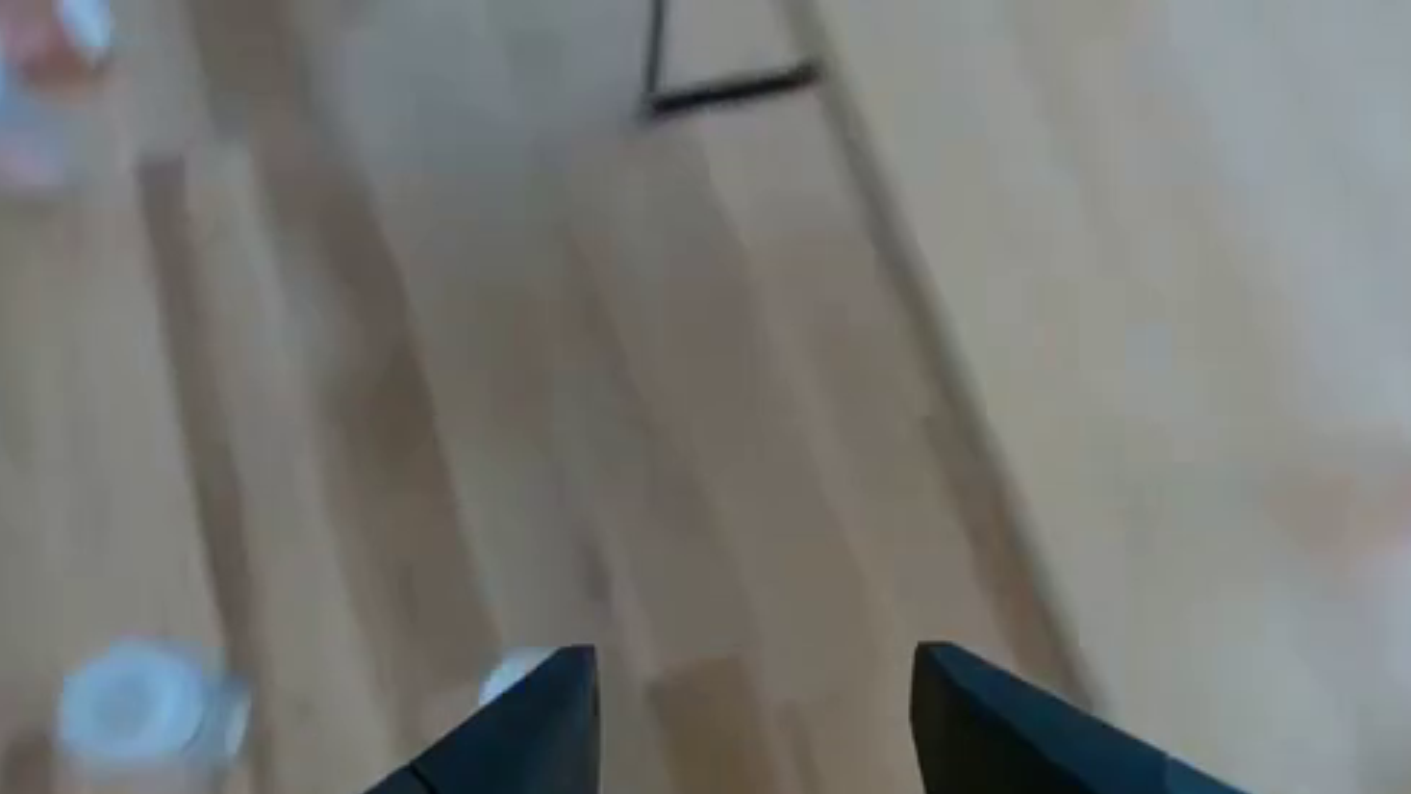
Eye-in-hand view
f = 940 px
### will need to grip the white cap near column 139, row 694, how wide is it
Report lengths in mm. No need to be exact. Format: JSON
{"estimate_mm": 48}

### what depth is the white cap near column 139, row 694 at
Report lengths in mm. No need to be exact. Format: JSON
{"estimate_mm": 305}

